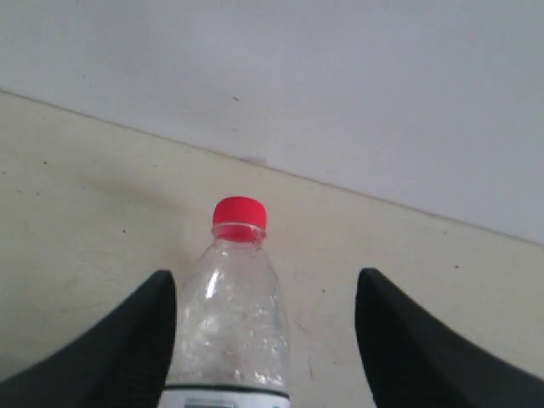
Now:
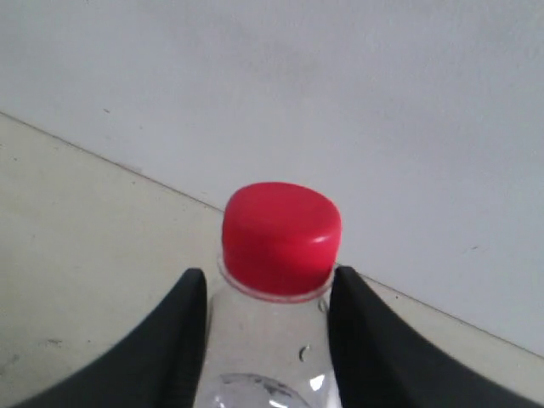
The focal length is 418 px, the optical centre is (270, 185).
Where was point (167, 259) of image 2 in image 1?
[302, 239]
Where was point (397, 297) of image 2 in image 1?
out of view
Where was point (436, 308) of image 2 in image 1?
out of view
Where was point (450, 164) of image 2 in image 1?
out of view
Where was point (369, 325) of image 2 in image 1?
on the gripper
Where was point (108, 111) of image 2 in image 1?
[236, 100]
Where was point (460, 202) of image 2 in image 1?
out of view
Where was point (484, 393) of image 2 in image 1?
on the gripper
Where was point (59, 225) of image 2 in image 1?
[200, 217]
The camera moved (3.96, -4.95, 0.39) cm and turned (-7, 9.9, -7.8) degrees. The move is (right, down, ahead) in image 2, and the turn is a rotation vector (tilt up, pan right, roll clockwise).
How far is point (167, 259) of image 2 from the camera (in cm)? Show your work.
Match in image 1: (302, 239)
Lens distortion: small
With the camera's turn undone = (302, 239) rotated by (7, -9.9, 7.8) degrees = (226, 187)
Shift in y = 187 - 259 = -72 px
Pixels from centre = 187 - 185 = 2 px
Depth = (focal length * move down - pixels from centre * move ahead) / shift = (418 * (-4.95) - 2 * 0.39) / (-72) = (-2069.1 - 0.78) / (-72) = -2069.88 / (-72) = 28.7 cm
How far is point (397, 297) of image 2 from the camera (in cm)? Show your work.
Match in image 1: out of view, so can't triangulate
Depth by eye ~ 31.7 cm
